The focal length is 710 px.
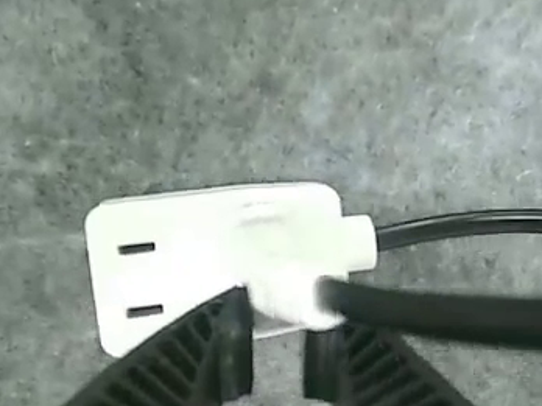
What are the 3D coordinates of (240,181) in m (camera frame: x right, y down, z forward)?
(-0.007, -0.005, 0.153)

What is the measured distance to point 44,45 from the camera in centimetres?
14.5

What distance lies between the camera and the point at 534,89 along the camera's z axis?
0.491 feet

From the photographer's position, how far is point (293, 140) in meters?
0.151

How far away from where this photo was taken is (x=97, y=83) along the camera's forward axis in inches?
5.78

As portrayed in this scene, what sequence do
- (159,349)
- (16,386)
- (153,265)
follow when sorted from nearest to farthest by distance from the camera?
1. (159,349)
2. (153,265)
3. (16,386)

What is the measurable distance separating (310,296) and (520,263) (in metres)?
0.061

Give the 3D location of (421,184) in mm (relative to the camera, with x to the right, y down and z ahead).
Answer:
(33, -4, 153)

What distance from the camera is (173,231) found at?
139 mm

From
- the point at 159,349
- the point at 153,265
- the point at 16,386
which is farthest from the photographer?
the point at 16,386

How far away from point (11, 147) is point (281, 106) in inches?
2.24

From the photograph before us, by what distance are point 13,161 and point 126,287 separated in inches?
1.47

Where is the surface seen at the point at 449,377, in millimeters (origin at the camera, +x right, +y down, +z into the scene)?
(41, 40, 163)

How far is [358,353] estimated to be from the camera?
0.111 metres

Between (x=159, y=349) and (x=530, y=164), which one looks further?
(x=530, y=164)

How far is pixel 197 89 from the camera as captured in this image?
148 mm

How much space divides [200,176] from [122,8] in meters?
0.038

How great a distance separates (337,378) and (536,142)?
0.076 m

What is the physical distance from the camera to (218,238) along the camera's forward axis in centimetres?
13.8

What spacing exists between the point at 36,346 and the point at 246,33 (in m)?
0.083

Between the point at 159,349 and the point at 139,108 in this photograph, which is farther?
the point at 139,108

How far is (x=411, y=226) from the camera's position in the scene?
0.154m
